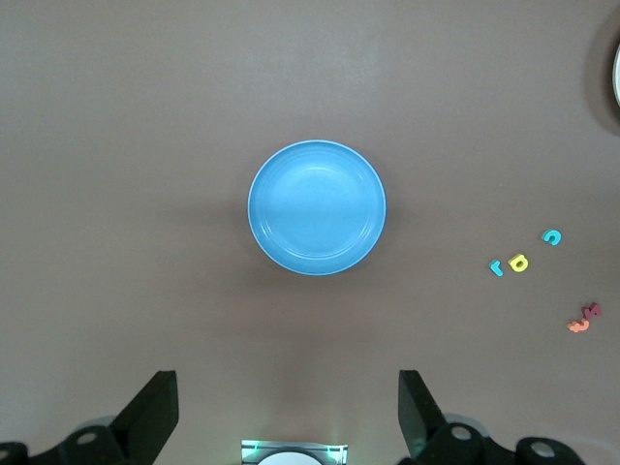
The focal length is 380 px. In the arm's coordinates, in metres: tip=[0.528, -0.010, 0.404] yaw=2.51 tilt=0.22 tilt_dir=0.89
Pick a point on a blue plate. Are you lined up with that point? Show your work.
Blue plate: pixel (317, 196)
Where the gripper would land: (308, 194)
Gap right in the image ~ 0.013 m
Gap up in the image ~ -0.003 m
Image right, in the arm's axes = (cos(yaw), sin(yaw)) = (cos(2.51), sin(2.51)) = (-0.807, 0.590)
Image up, in the arm's axes = (-sin(yaw), cos(yaw)) = (-0.590, -0.807)
Move = gap right * image right + gap up * image up = 0.013 * (-0.807, 0.590) + (-0.003) * (-0.590, -0.807) = (-0.009, 0.010) m
Goal = tip + move = (0.528, -0.010) + (-0.009, 0.010) = (0.519, 0.000) m
Distance to move = sqrt((-0.009)**2 + 0.010**2) = 0.013 m
Lined up (within 0.02 m)? 0.013 < 0.02, so yes
